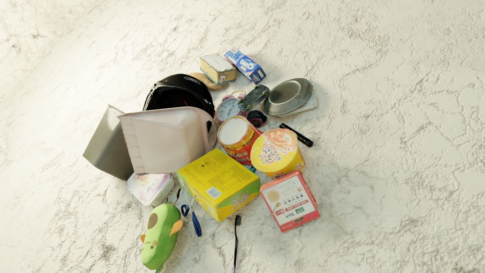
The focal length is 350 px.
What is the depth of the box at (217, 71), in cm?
135.4
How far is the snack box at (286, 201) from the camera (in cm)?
89.9
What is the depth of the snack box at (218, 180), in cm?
101.6
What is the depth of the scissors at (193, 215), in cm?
102.0
